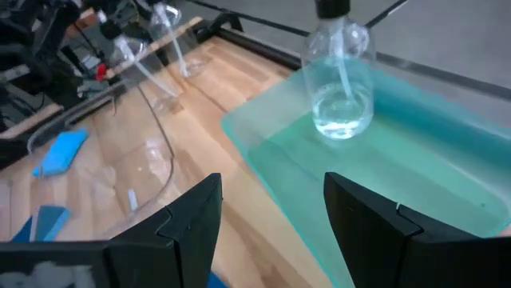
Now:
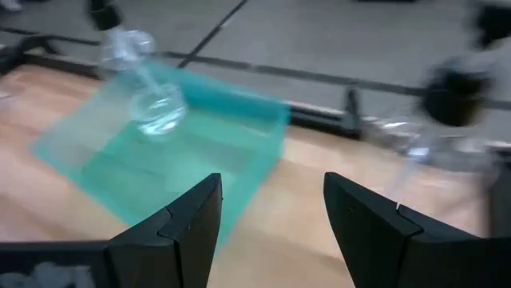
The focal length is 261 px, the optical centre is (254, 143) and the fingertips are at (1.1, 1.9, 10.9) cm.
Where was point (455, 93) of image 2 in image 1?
out of view
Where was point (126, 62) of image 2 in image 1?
[334, 58]
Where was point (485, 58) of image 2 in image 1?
out of view
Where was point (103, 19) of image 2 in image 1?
[329, 6]
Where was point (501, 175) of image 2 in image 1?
out of view
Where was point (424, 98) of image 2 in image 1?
out of view
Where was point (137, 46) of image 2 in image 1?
[351, 41]
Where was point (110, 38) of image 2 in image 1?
[328, 28]
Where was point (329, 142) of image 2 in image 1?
out of view
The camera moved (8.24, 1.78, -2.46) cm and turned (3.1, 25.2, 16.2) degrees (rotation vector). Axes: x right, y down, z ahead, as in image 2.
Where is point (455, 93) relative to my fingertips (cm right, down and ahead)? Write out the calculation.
Match in image 1: out of view, so can't triangulate
Depth by eye ≈ 12.2 cm
Right of the camera ≈ 9.6 cm
Down from the camera ≈ -2.4 cm
From the fingertips = (right, down, depth) - fingertips = (9.6, -2.4, 12.2) - (1.1, 1.9, 10.9) = (8.5, -4.3, 1.3) cm
Would closing now pinch that exact spot? no
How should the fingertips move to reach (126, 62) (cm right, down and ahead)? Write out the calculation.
Match in image 1: (334, 58)
Lens distortion: small
With the camera's turn undone = (334, 58) rotated by (-3.1, -25.2, -16.2) degrees = (194, 72)
Shift in x = 194 - 126 = 68 px
Pixels from centre = 194 - 254 = -60 px
Depth = (focal length * move right - pixels from centre * move ahead) / shift = (261 * 8.24 - (-60) * (-2.46)) / 68 = (2150.64 - 147.6) / 68 = 2003.04 / 68 = 29.5 cm
Right of the camera = (x - centre x) * depth / focal length = (126 - 254) * 29.5 / 261 = -14.5 cm
Down from the camera = (y - centre y) * depth / focal length = (62 - 143) * 29.5 / 261 = -9.2 cm
From the fingertips = (right, down, depth) - fingertips = (-14.5, -9.2, 29.5) - (1.1, 1.9, 10.9) = (-15.6, -11.1, 18.6) cm
Would closing now pinch that exact spot? no
